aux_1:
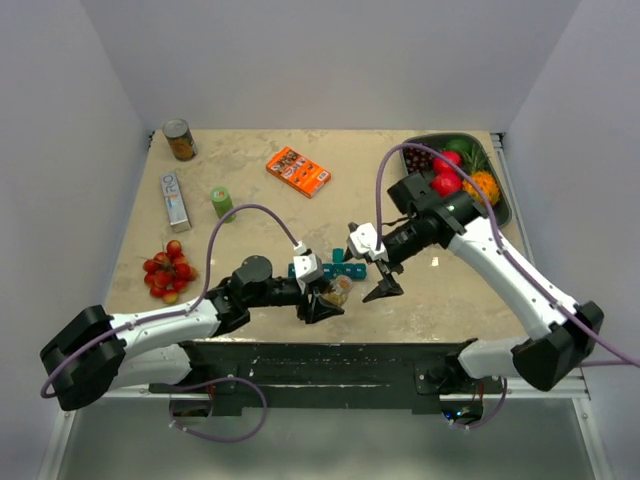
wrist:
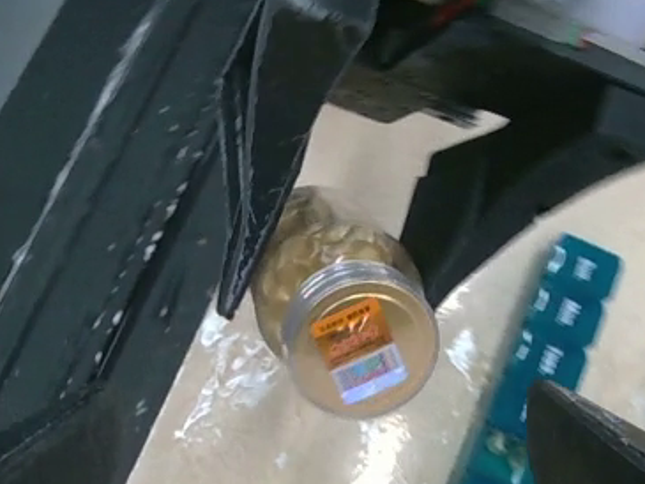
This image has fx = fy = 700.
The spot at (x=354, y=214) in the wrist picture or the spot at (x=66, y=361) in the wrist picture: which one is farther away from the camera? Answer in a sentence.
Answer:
Comparing the spot at (x=66, y=361) in the wrist picture and the spot at (x=354, y=214) in the wrist picture, the more distant object is the spot at (x=66, y=361) in the wrist picture.
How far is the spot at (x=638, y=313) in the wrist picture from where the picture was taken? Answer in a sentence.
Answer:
The spot at (x=638, y=313) in the wrist picture is at a depth of 0.403 meters.
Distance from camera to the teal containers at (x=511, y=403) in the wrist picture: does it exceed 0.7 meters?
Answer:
No.
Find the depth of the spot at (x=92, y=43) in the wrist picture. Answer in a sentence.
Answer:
The distance between the camera and the spot at (x=92, y=43) in the wrist picture comes out to 0.408 meters.
